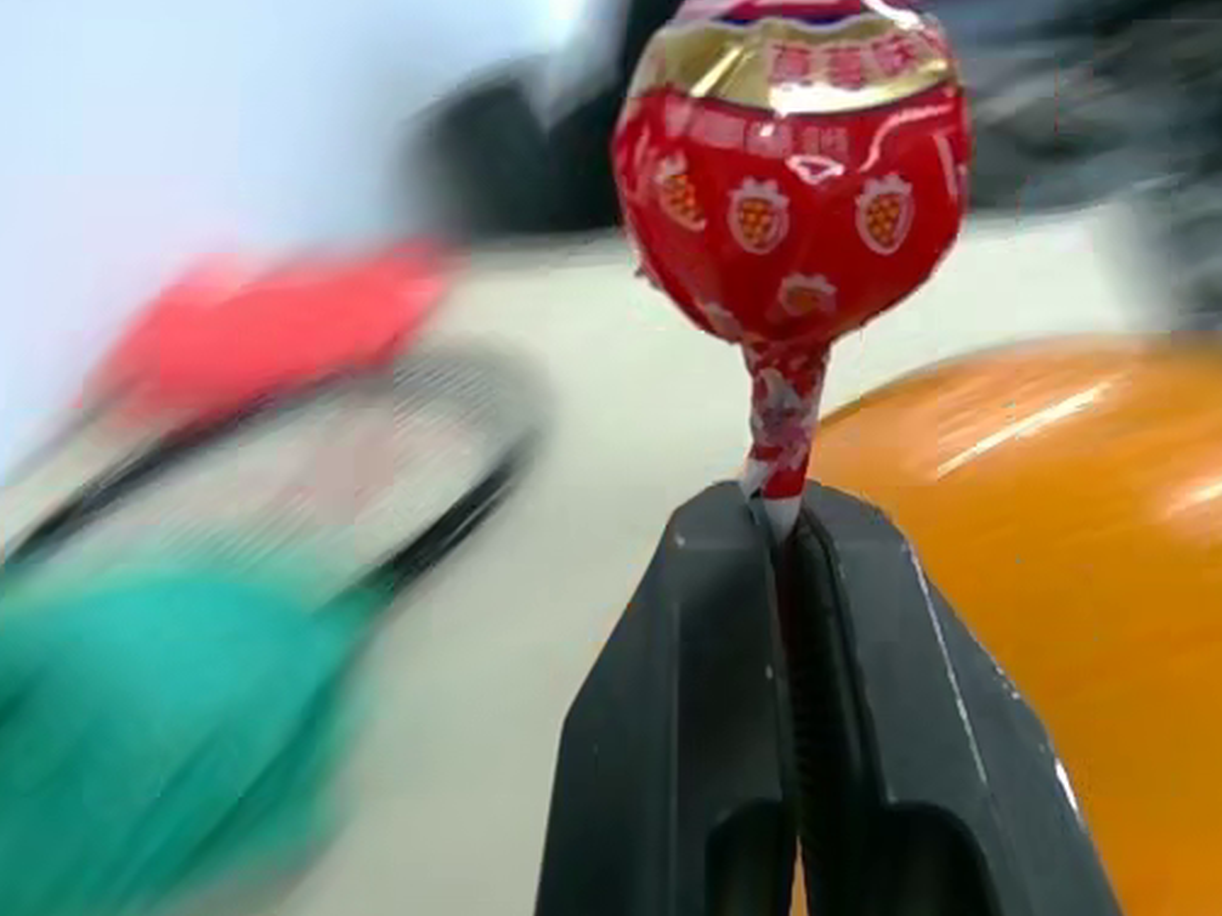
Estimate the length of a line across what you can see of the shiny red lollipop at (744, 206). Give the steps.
Real span ~ 2.9 cm
Endpoints: (617, 133), (902, 296)
Span in the image = sqrt((902 - 617)**2 + (296 - 133)**2) = 328 px
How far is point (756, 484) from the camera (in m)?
0.091
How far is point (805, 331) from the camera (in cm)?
8.1
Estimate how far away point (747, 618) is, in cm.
7.2
